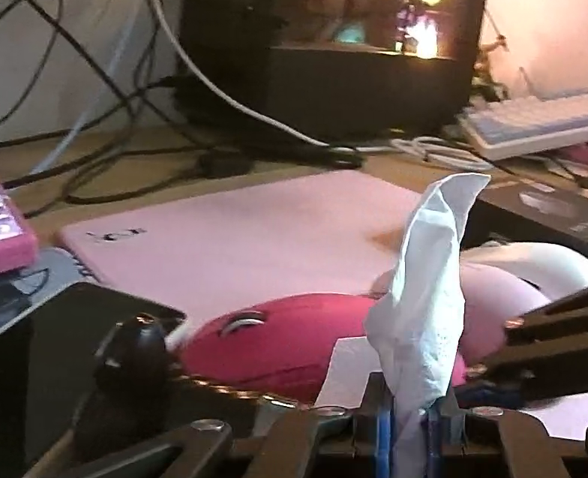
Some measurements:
<question>I need to know which of the spot at [555, 377] and the spot at [265, 464] is farther from the camera. Reply in plain English.</question>
<answer>Of the two, the spot at [555, 377] and the spot at [265, 464], the farther is the spot at [555, 377].</answer>
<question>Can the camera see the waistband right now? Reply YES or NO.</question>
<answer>NO.</answer>
<question>In this picture, how far from the camera is the spot at [282, 127]? Reply in plain English.</question>
<answer>Measured from the camera, the spot at [282, 127] is 54.9 cm away.</answer>
